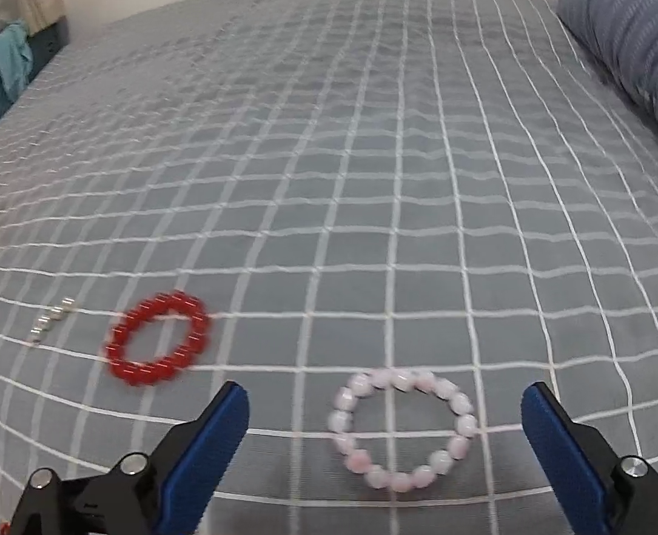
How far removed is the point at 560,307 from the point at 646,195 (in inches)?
8.50

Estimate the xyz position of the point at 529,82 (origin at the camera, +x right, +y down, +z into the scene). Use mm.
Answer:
(284, -282, 448)

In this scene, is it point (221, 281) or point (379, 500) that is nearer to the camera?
point (379, 500)

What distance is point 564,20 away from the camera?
1.847ft

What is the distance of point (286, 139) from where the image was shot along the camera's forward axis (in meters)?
0.38

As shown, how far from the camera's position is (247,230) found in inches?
11.40

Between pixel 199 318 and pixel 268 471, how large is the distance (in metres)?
0.11

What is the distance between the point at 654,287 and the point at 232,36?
2.619 feet

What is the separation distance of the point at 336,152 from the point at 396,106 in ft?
0.39

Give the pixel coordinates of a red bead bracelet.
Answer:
[157, 346]

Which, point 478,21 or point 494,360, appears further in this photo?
point 478,21

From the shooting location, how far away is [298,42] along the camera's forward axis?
22.88 inches

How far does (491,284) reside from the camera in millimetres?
231

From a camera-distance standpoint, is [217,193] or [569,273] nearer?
[569,273]

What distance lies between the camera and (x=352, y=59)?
51.5 cm

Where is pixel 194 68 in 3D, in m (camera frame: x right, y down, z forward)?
(-0.252, -0.354, 0.571)

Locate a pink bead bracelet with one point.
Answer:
[402,430]

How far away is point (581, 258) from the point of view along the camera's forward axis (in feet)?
0.78

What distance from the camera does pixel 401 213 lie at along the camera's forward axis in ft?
0.94
